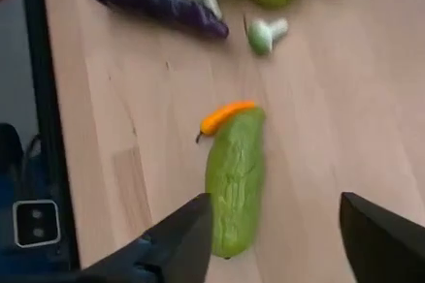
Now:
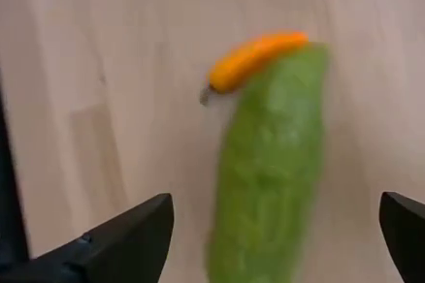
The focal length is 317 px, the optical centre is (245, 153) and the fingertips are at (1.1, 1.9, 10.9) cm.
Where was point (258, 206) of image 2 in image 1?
[227, 191]
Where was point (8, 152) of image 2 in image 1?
[66, 183]
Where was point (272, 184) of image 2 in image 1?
[234, 179]
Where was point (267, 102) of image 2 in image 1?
[230, 137]
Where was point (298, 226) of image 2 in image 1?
[251, 202]
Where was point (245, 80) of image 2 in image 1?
[219, 128]
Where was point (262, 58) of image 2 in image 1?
[227, 115]
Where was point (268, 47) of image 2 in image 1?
[231, 109]
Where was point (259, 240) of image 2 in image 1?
[228, 209]
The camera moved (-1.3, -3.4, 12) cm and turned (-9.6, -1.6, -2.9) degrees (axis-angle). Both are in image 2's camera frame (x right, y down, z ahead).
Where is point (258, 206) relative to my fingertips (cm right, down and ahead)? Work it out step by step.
Match in image 1: (227, 191)
Lens distortion: small
Without the rotation = (227, 191) rotated by (9.6, 1.6, 2.9) degrees = (235, 137)
Shift in y = 137 - 206 = -69 px
Pixels from centre = 137 - 153 = -16 px
Depth = (focal length * move down - pixels from centre * move ahead) / shift = (317 * (-3.4) - (-16) * 12) / (-69) = (-1077.8 - (-192)) / (-69) = -885.8 / (-69) = 12.8 cm
Right of the camera = (x - centre x) * depth / focal length = (258 - 245) * 12.8 / 317 = 0.5 cm
Down from the camera = (y - centre y) * depth / focal length = (206 - 153) * 12.8 / 317 = 2.1 cm
From the fingertips = (right, down, depth) - fingertips = (0.5, 2.1, 12.8) - (1.1, 1.9, 10.9) = (-0.6, 0.2, 1.9) cm
Between the fingers? no
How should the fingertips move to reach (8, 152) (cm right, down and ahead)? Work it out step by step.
Match in image 1: (66, 183)
Lens distortion: small
Without the rotation = (66, 183) rotated by (9.6, 1.6, 2.9) degrees = (77, 121)
Shift in x = 77 - 8 = 69 px
Pixels from centre = 77 - 245 = -168 px
Depth = (focal length * move right - pixels from centre * move ahead) / shift = (317 * (-1.3) - (-168) * 12) / 69 = (-412.1 - (-2016)) / 69 = 1603.9 / 69 = 23.2 cm
Right of the camera ≈ -17.6 cm
Down from the camera ≈ 0.0 cm
From the fingertips = (right, down, depth) - fingertips = (-17.6, 0.0, 23.2) - (1.1, 1.9, 10.9) = (-18.7, -1.9, 12.3) cm
Between the fingers? no
